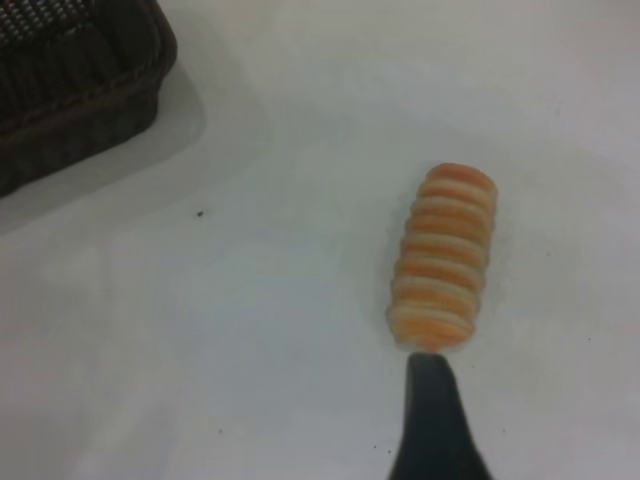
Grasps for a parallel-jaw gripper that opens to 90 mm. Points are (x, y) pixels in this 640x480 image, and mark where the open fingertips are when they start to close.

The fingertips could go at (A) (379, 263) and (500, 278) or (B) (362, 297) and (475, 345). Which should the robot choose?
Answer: A

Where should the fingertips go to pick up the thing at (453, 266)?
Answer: [[385, 247], [499, 273]]

